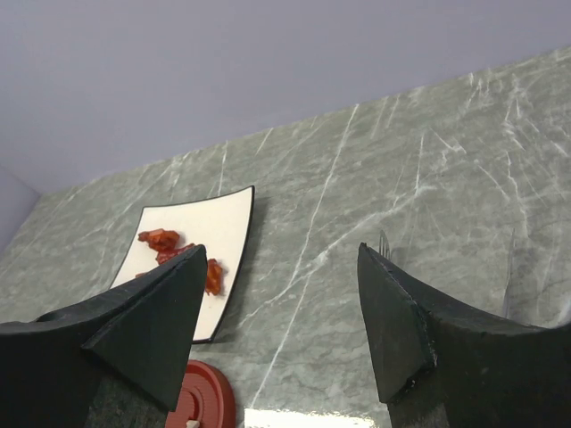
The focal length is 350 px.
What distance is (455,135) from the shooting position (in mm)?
428

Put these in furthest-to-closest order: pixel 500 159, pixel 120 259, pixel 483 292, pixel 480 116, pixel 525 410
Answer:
pixel 120 259 > pixel 480 116 > pixel 500 159 > pixel 483 292 > pixel 525 410

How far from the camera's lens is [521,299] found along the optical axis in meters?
0.292

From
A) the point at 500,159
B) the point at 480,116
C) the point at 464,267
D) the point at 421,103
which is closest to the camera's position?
the point at 464,267

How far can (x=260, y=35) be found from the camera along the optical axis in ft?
1.616

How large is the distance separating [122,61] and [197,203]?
0.259 m

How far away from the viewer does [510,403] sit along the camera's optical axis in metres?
0.049

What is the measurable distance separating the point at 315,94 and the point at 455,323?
0.529 metres

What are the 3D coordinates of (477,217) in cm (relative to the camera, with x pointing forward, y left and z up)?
(35.3, -18.8, -0.5)

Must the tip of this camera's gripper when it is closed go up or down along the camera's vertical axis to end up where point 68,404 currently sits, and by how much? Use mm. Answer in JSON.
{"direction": "down", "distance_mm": 17}

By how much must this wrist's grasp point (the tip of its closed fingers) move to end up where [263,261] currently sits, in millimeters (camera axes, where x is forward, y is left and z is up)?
(283, 30, -43)

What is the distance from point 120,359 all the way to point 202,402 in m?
0.306

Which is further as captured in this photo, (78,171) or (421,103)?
(78,171)

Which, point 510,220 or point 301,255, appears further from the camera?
point 301,255

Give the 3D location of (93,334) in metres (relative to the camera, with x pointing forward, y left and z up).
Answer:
(0.068, 0.039, -0.024)

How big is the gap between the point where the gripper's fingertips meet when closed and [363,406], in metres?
0.214

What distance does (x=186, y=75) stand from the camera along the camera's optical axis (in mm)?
558

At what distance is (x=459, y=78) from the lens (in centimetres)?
48.8

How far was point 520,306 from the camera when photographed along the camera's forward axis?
289 mm

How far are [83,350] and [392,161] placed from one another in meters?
0.424

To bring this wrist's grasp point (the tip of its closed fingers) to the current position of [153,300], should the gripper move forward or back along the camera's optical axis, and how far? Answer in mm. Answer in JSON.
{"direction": "back", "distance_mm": 54}

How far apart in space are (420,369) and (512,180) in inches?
14.05

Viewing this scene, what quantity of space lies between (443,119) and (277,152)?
24.5cm

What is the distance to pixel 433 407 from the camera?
73 mm

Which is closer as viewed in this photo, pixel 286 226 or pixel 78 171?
pixel 286 226

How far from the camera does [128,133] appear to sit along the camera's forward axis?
67.4 centimetres

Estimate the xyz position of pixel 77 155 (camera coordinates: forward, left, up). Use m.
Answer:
(0.741, 0.459, 0.120)
